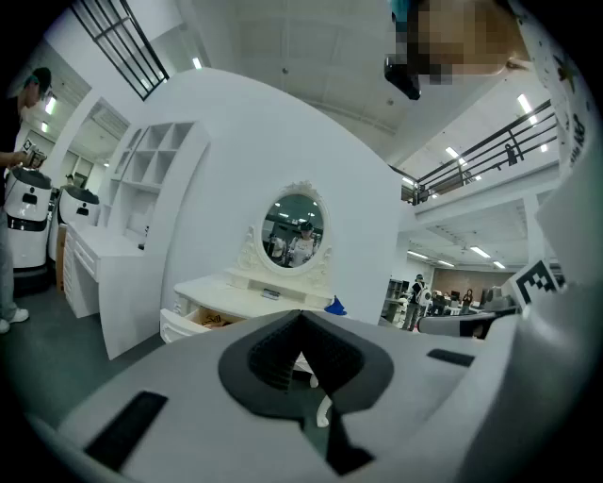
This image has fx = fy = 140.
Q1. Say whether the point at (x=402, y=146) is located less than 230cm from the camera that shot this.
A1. No

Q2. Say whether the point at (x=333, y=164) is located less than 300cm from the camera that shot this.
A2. Yes

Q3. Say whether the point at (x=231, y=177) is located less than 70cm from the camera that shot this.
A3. No

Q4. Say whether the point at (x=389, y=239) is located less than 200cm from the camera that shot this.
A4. Yes

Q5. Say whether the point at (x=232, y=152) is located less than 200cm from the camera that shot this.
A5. Yes

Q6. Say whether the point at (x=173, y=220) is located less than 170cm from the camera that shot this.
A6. Yes

